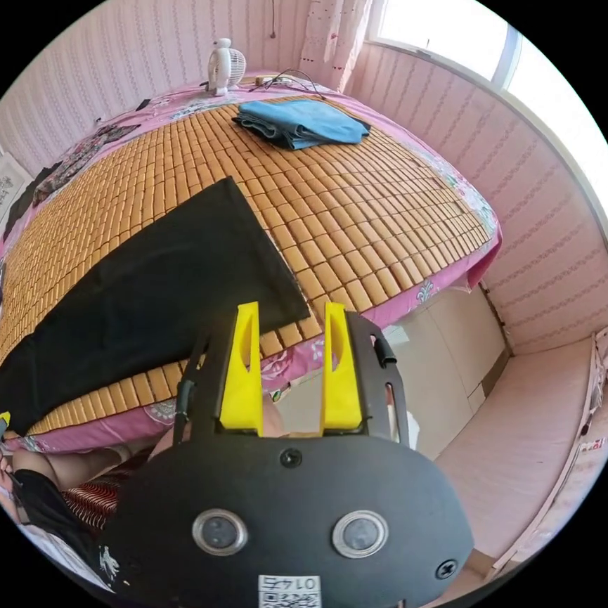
Less than 10 centimetres from the camera: is that where pixel (363, 393) is? Answer in JSON.
=> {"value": true}
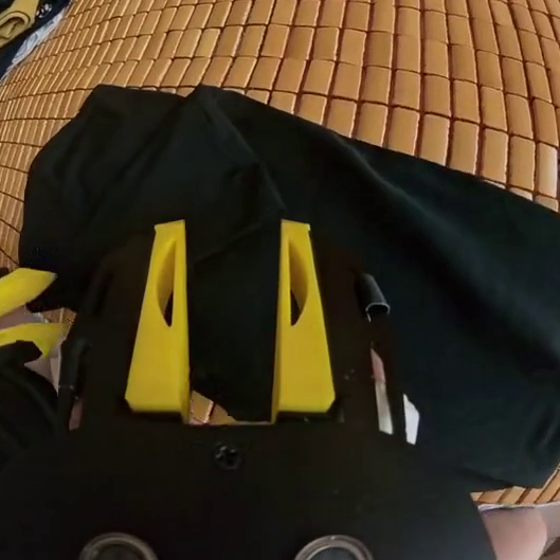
Less than 40 centimetres from the camera: is that where pixel (347, 30) is? Answer in JSON.
=> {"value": true}
